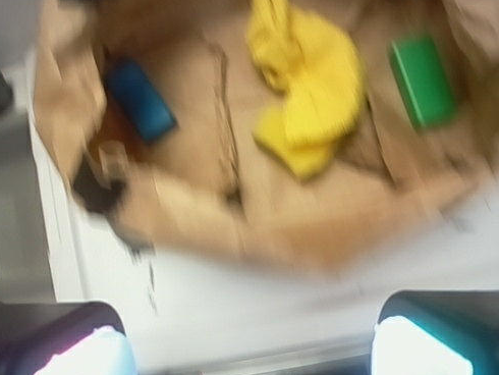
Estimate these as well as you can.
From where the picture was taken, the cloth is about twenty-four centimetres away.
The breadth of the block is about three centimetres.
The span of the sponge from edge to edge is three centimetres.
The range from the camera to the sponge is twenty-three centimetres.
